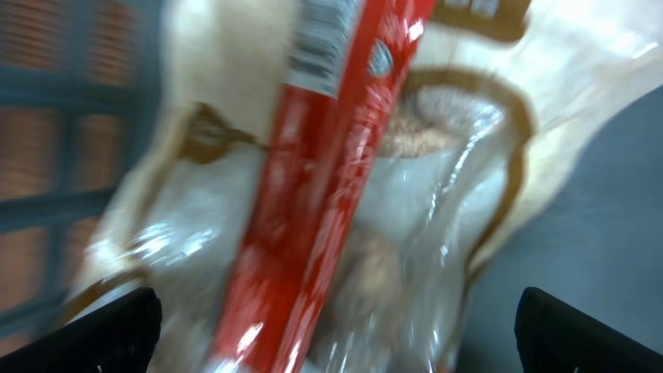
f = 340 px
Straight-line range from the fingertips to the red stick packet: 7.3 centimetres.
